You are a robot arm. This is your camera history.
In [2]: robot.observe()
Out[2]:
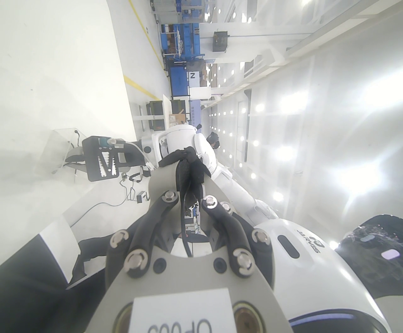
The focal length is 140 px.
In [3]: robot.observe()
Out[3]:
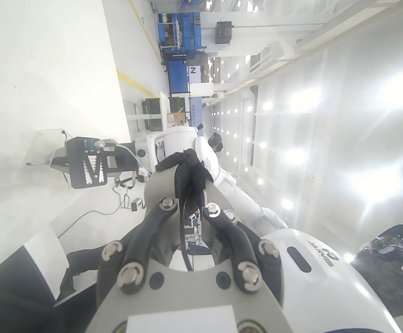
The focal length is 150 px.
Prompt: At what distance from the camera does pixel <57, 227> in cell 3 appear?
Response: 994 mm.

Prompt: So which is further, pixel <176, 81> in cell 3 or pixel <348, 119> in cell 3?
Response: Pixel <176, 81> in cell 3.

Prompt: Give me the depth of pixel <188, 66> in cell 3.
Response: 5908 mm.

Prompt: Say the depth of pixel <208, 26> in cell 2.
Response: 4635 mm.

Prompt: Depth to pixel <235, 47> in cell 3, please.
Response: 5171 mm.

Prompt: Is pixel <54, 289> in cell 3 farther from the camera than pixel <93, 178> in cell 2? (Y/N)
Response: Y.

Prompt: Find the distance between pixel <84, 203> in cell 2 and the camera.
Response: 1204 mm.

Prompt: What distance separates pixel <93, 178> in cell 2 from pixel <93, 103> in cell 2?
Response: 317 mm.

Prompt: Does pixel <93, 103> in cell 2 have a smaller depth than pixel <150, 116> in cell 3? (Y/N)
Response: Y.

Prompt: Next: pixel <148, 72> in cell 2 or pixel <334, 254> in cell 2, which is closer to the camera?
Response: Pixel <334, 254> in cell 2.

